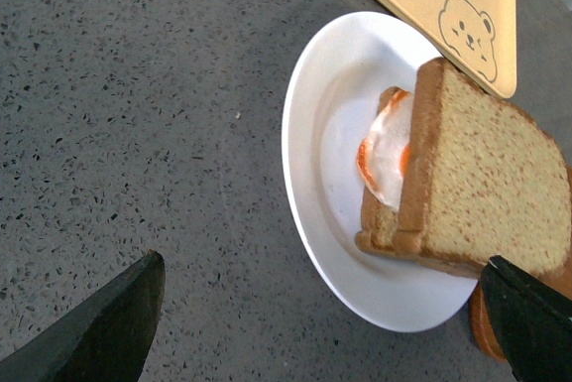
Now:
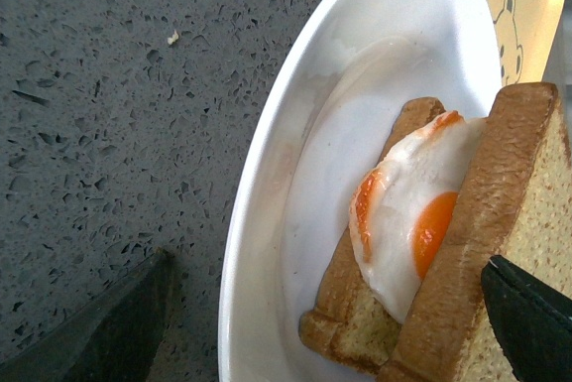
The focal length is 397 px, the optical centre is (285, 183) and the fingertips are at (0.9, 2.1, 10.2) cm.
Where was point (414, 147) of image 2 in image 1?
[383, 119]
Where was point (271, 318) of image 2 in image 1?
[335, 241]
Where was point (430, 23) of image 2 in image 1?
[366, 49]
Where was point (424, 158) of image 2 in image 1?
[393, 123]
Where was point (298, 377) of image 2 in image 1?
[360, 264]
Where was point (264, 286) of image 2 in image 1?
[323, 223]
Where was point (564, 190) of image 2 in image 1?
[486, 109]
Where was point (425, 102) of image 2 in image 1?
[388, 91]
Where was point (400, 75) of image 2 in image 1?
[366, 83]
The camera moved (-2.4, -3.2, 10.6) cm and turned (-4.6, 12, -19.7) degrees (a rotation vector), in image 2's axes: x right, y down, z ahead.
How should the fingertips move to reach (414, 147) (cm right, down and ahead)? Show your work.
In image 1: (383, 119)
Lens distortion: small
Corrected for the turn = (383, 119) rotated by (4.6, -12, 19.7) degrees = (321, 111)
Disparity in x = 321 - 414 = -93 px
Pixels from centre = 321 - 285 = 36 px
Depth = (focal length * move right - pixels from centre * move ahead) / disparity = (397 * (-2.4) - 36 * 10.6) / (-93) = (-952.8 - 381.6) / (-93) = -1334.4 / (-93) = 14.3 cm
Right of the camera = (x - centre x) * depth / focal length = (414 - 285) * 14.3 / 397 = 4.6 cm
Down from the camera = (y - centre y) * depth / focal length = (147 - 183) * 14.3 / 397 = -1.3 cm
From the fingertips = (right, down, depth) - fingertips = (4.6, -1.3, 14.3) - (0.9, 2.1, 10.2) = (3.7, -3.4, 4.1) cm
Would closing now pinch that exact spot? no
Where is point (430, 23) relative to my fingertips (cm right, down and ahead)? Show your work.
In image 1: (366, 49)
Lens distortion: small
Corrected for the turn = (366, 49) rotated by (4.6, -12, 19.7) degrees = (330, 39)
Disparity in x = 330 - 430 = -100 px
Pixels from centre = 330 - 285 = 45 px
Depth = (focal length * move right - pixels from centre * move ahead) / disparity = (397 * (-2.4) - 45 * 10.6) / (-100) = (-952.8 - 477) / (-100) = -1429.8 / (-100) = 14.3 cm
Right of the camera = (x - centre x) * depth / focal length = (430 - 285) * 14.3 / 397 = 5.2 cm
Down from the camera = (y - centre y) * depth / focal length = (23 - 183) * 14.3 / 397 = -5.8 cm
From the fingertips = (right, down, depth) - fingertips = (5.2, -5.8, 14.3) - (0.9, 2.1, 10.2) = (4.3, -7.9, 4.1) cm
Would closing now pinch that exact spot? no
